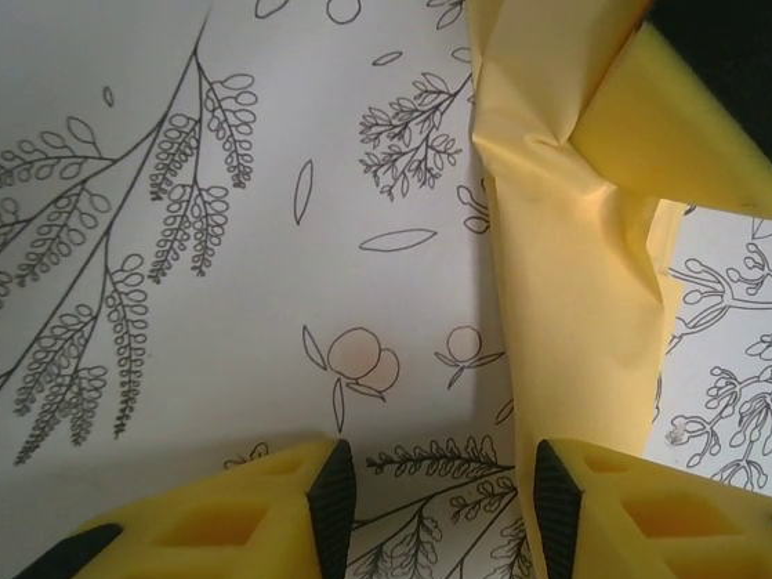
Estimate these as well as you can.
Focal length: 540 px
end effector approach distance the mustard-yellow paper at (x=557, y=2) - 3.3 cm
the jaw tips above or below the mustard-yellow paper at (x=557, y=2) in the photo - below
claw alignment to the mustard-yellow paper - right 1.9 cm and up 7.3 cm
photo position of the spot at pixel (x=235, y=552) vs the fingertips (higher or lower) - lower
